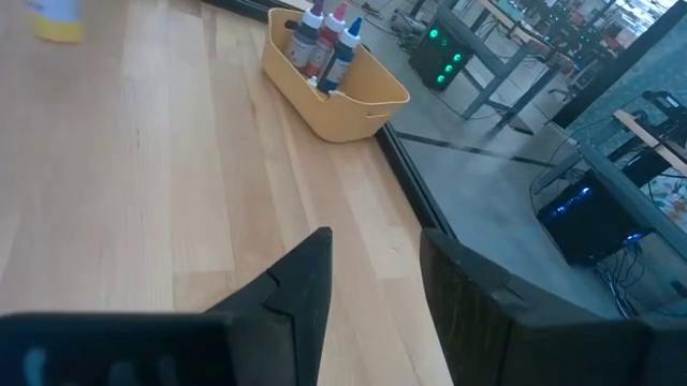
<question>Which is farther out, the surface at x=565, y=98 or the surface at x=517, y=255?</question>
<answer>It would be the surface at x=565, y=98.</answer>
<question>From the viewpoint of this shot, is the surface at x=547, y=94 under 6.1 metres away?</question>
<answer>yes</answer>
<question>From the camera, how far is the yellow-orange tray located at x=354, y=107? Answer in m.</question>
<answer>Roughly 0.42 metres from the viewpoint.</answer>
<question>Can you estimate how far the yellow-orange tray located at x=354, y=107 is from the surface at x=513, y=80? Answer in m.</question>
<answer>Just about 3.75 metres.</answer>
